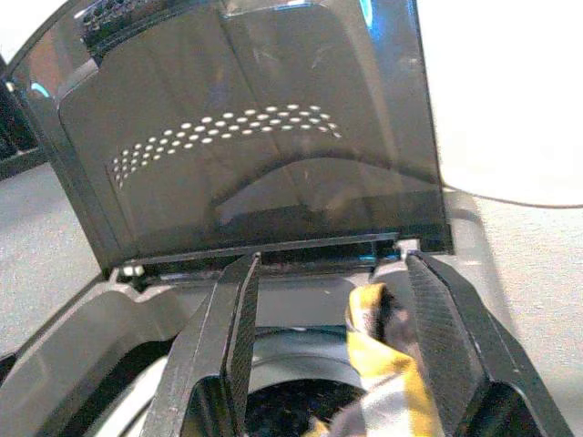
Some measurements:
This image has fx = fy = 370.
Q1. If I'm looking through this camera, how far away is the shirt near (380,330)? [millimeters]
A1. It's roughly 293 mm from the lens.

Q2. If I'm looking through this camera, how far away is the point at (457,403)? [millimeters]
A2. It's roughly 76 mm from the lens.

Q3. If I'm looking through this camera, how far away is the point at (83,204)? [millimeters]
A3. It's roughly 449 mm from the lens.

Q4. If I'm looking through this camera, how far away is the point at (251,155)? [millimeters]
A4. It's roughly 350 mm from the lens.

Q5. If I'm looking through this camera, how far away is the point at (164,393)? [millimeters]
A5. It's roughly 66 mm from the lens.

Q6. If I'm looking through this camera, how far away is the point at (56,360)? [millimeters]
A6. It's roughly 411 mm from the lens.

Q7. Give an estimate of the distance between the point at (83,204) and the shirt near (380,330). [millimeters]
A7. roughly 377 mm

